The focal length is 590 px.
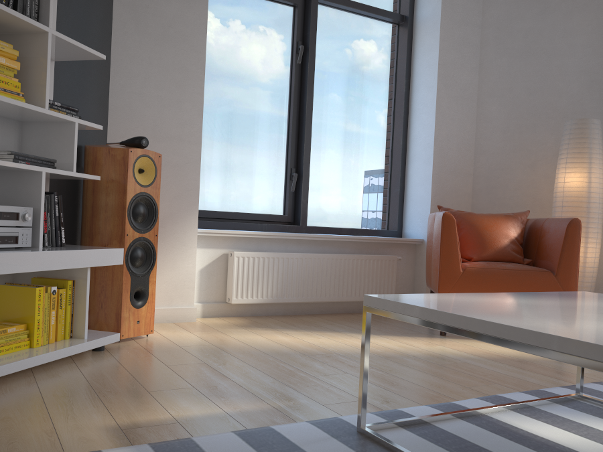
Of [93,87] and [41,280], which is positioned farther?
[93,87]

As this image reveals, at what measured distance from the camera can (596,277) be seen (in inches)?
172

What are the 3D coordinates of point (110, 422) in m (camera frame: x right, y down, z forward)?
(-0.60, 0.62, 1.87)

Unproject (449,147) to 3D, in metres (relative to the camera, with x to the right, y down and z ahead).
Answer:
(1.21, -0.64, 4.88)

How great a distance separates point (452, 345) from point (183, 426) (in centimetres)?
202

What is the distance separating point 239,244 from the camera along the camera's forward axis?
4.16 meters

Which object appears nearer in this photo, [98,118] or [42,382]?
[42,382]

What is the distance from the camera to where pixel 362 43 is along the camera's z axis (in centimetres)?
500

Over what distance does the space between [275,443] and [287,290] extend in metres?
2.51

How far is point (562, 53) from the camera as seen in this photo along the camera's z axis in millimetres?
4844

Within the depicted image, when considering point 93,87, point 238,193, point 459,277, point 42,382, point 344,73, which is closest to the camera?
point 42,382

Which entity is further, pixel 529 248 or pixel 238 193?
pixel 238 193

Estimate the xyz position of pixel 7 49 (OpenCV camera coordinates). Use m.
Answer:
(-1.21, -0.73, 2.48)

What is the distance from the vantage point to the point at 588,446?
5.97 feet

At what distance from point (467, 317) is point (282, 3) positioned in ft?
12.3

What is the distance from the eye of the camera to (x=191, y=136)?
382 cm

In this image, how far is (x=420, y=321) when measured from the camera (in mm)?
1624

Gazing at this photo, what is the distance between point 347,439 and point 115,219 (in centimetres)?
182

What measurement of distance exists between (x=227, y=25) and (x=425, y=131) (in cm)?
178

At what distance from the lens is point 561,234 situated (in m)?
3.74

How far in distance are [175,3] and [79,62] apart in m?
0.80

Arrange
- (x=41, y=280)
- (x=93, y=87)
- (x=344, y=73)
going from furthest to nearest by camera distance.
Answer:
(x=344, y=73)
(x=93, y=87)
(x=41, y=280)

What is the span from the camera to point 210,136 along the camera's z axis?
4366 millimetres
